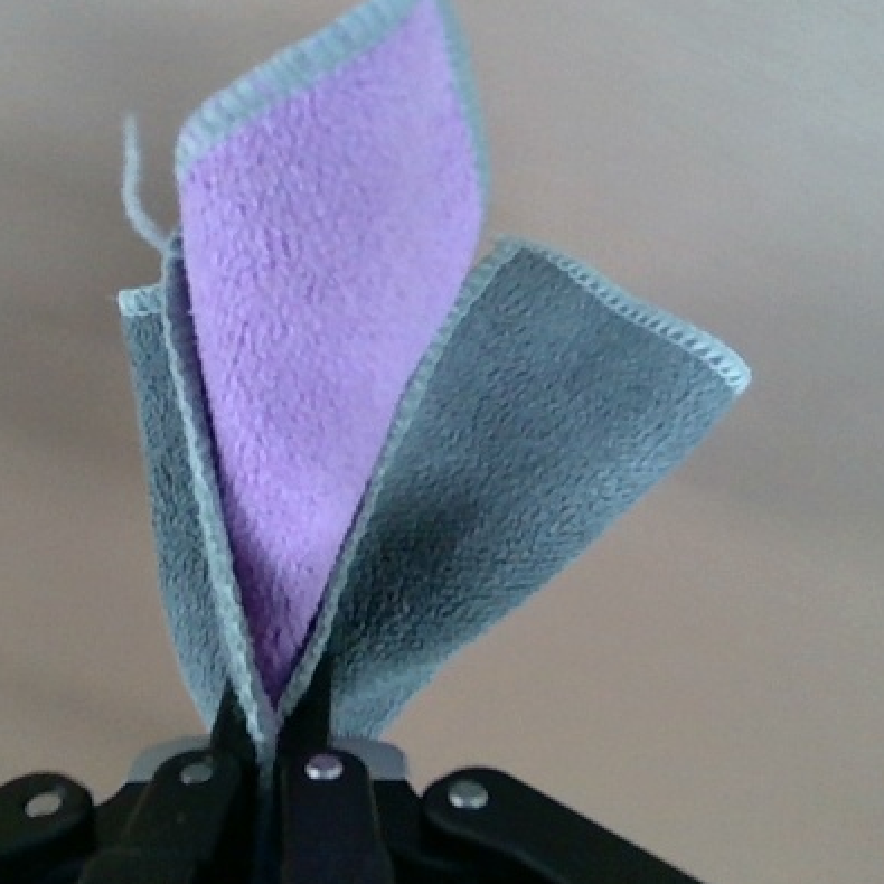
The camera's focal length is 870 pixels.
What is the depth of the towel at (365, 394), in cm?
17.5
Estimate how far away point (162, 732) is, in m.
0.54
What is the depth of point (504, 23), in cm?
36.4
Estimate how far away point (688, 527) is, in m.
0.43
